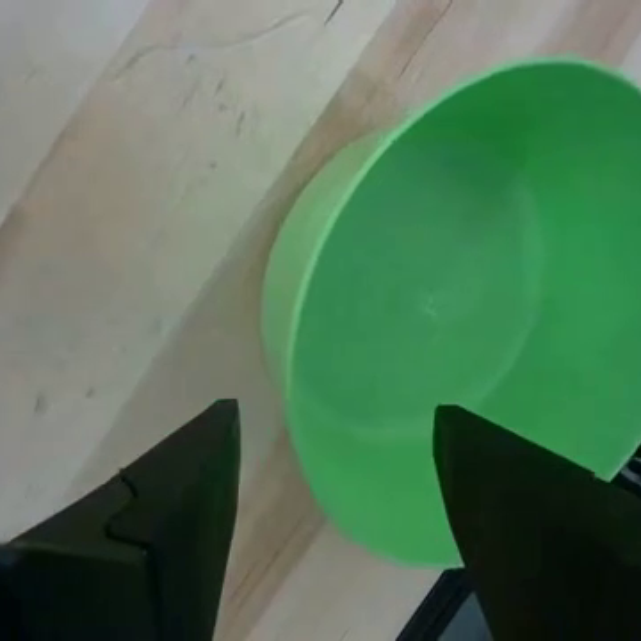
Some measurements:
* **the green bowl at [485, 276] lateral offset:** Right by 52 millimeters.
* **TCP to the green bowl at [485, 276] along tool axis:** 78 millimeters.
